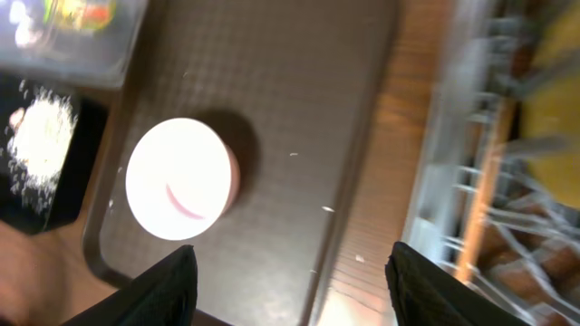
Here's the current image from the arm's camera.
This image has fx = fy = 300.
Q: On the screen, to get to the white bowl at (182, 180), which vertical direction does the brown tray at (263, 67) need to take?
A: down
Q: Are the gripper's fingertips right or left of the white bowl at (182, 180) from this viewpoint?
A: right
Q: Would translating the gripper in the image's +x direction increase its horizontal distance from the brown tray at (263, 67)?
A: yes
Q: Does a 10 cm forward stroke of the gripper carry the fingertips past the brown tray at (263, 67)?
A: no
